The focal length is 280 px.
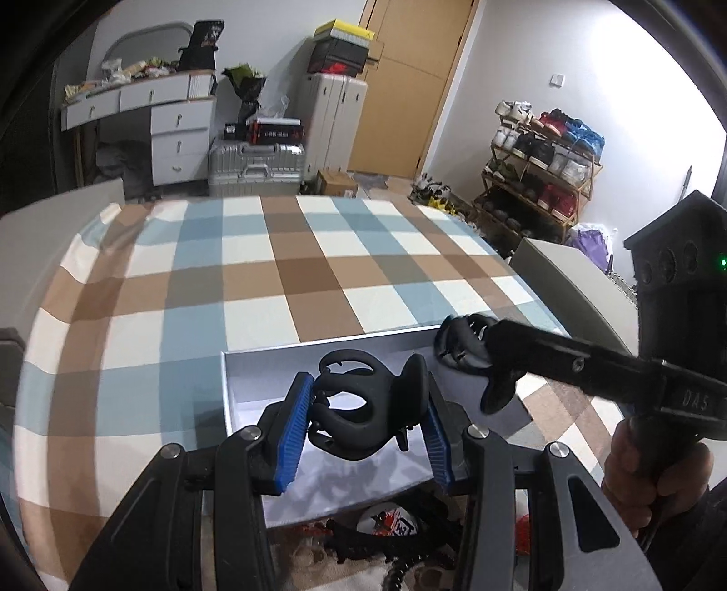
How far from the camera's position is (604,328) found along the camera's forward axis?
348 millimetres

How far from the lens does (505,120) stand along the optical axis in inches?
49.77

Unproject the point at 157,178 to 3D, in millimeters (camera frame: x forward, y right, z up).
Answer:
(1104, -1142, 732)

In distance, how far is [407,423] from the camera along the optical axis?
0.10m

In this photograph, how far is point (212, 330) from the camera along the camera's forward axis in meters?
0.22

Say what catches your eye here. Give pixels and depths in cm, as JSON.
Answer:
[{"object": "grey box", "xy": [255, 368], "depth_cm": 16.1}, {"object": "shoe rack", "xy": [541, 168], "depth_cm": 112.5}]

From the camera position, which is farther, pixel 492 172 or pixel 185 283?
pixel 492 172

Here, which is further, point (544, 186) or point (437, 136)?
point (437, 136)

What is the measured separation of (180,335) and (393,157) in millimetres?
2363

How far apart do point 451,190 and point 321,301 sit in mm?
2202

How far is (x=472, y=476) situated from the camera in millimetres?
62

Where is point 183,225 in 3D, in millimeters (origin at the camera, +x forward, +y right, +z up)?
(330, -261, 123)

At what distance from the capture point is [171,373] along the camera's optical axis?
0.598 feet

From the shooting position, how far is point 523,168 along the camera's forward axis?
132.6 centimetres

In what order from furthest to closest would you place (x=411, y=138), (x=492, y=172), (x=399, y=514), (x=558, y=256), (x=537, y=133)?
(x=411, y=138) → (x=492, y=172) → (x=537, y=133) → (x=558, y=256) → (x=399, y=514)

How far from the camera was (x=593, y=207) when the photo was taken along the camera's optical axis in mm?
1079

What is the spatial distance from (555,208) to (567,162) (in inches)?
10.56

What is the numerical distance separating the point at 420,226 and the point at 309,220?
0.677ft
